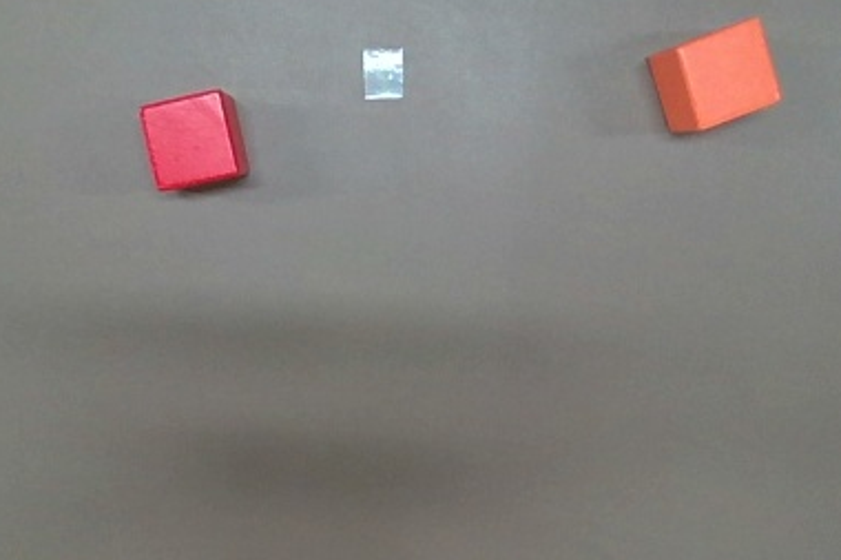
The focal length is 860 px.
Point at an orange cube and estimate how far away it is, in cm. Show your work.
Position in the image: (713, 76)
Edges: (701, 36), (730, 123)
Size in pixels = √((730 - 701)² + (123 - 36)²) = 92 px
Real size ≈ 5.1 cm
Distance from the camera = focal length × real size / size in pixels = 860 × 5.1 / 92 = 47.7 cm
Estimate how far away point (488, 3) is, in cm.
51.8
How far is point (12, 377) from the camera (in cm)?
56.4
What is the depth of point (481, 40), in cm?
52.2
